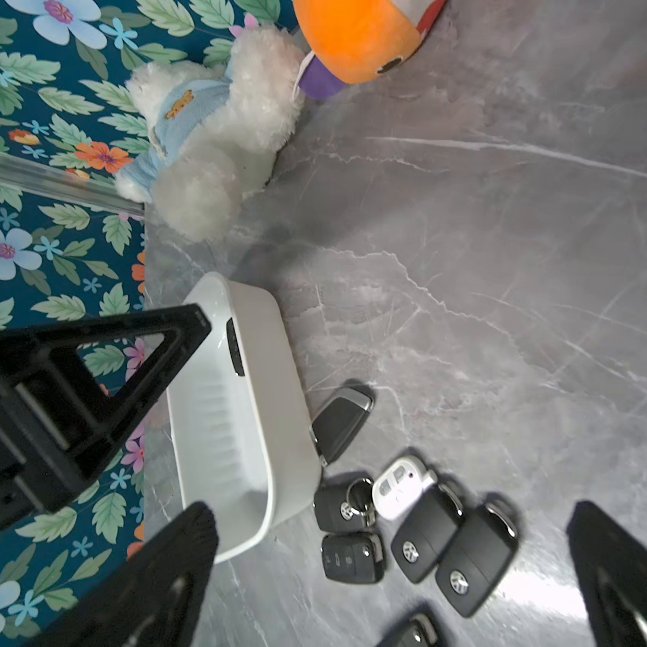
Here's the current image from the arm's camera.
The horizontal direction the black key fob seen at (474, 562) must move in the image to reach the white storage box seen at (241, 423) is left.
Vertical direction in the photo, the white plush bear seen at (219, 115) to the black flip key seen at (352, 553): down.
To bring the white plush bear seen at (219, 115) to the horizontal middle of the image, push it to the right.
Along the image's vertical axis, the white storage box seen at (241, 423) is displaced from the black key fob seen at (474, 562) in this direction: up.
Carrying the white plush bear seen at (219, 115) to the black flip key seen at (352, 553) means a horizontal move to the right in the frame.
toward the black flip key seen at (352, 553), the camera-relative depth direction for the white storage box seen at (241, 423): closer
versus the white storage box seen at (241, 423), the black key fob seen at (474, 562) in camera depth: closer
